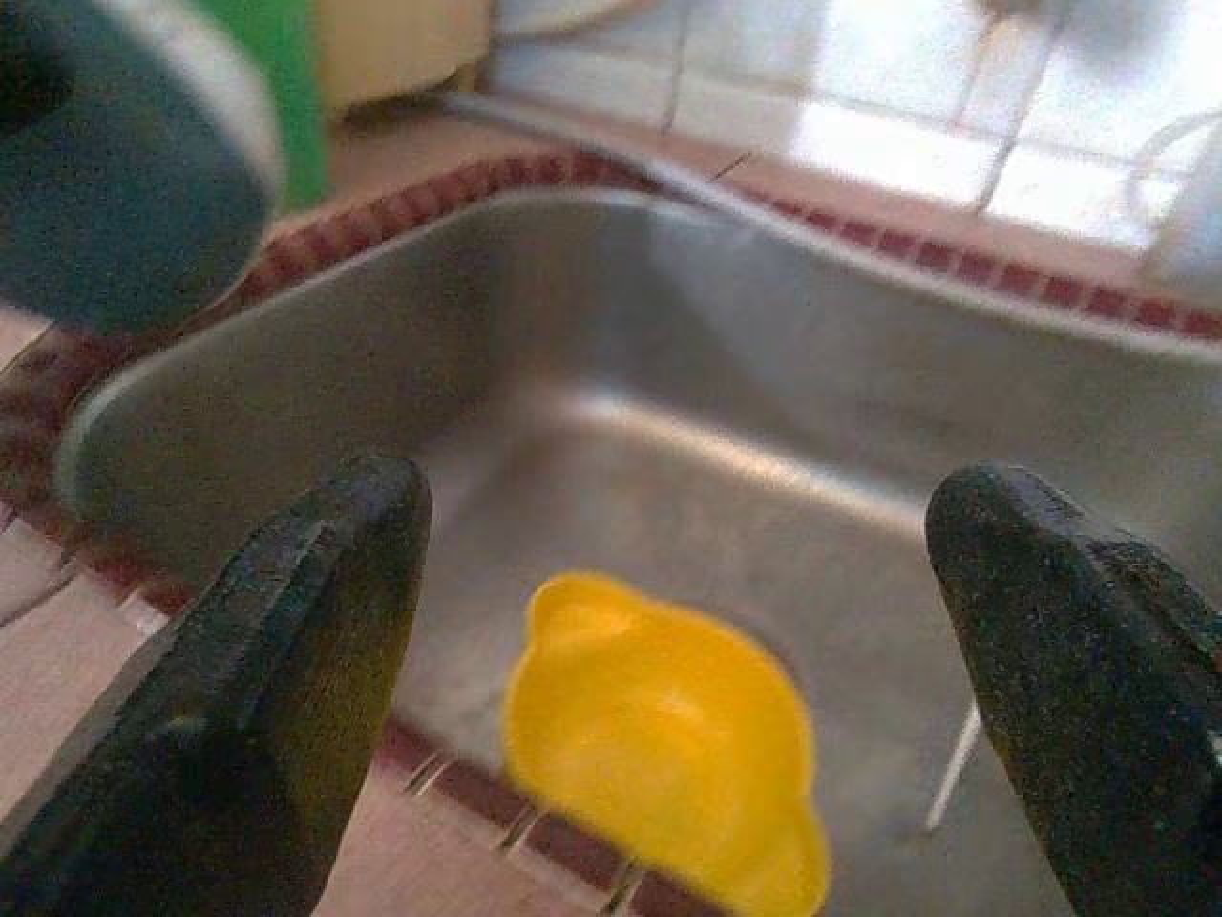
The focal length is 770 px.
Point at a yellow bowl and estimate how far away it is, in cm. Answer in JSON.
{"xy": [655, 725], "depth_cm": 29.9}
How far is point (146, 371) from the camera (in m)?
0.24
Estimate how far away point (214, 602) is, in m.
0.07
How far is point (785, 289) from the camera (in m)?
0.39
